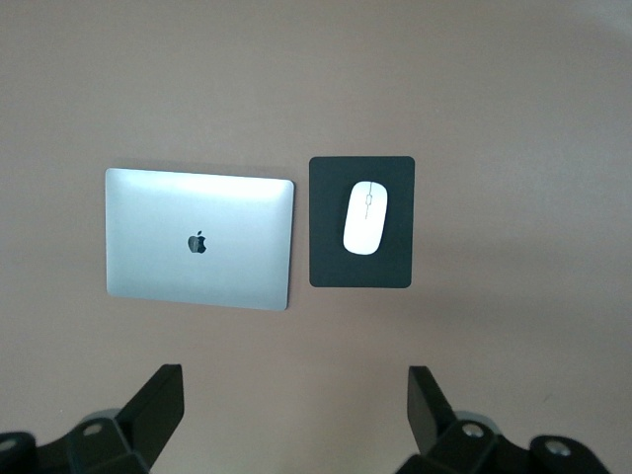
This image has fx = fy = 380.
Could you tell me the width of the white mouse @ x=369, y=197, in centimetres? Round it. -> That'd be about 6 centimetres.
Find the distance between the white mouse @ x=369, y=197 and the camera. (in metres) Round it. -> 0.58 metres from the camera.
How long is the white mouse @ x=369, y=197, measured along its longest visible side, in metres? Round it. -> I'd put the white mouse @ x=369, y=197 at 0.11 metres.
